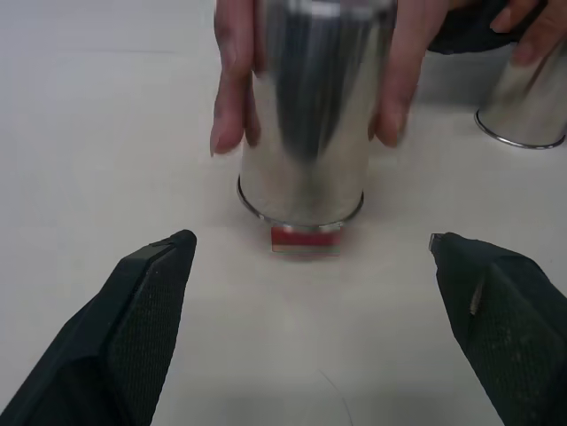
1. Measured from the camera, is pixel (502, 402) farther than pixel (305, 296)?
No.
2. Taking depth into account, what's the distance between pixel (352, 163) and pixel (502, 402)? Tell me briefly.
The distance is about 3.6 inches.
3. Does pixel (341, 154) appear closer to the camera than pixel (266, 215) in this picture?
Yes.
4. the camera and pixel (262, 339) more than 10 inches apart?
No.
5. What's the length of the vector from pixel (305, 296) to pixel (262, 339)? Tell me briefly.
It comes to 1.1 inches.
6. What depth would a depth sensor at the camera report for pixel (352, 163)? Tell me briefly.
I'd say 5.4 inches.
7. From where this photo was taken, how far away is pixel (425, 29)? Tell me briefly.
Estimated at 5.2 inches.
